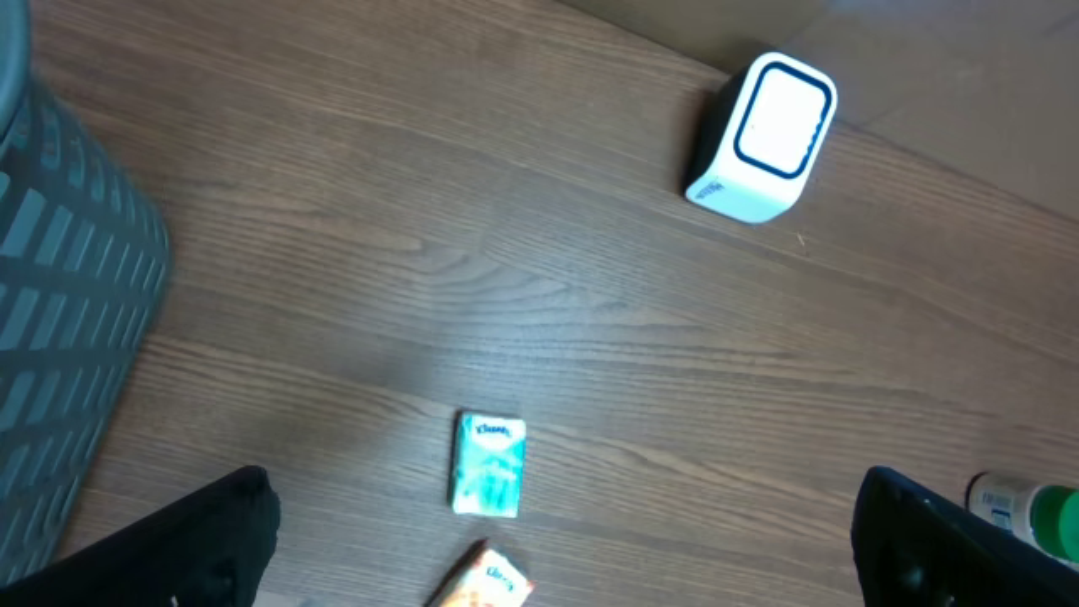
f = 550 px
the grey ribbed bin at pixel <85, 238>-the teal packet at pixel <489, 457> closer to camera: grey ribbed bin
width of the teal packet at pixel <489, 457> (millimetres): 52
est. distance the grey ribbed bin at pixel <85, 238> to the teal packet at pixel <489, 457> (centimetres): 28.1
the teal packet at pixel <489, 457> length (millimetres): 75
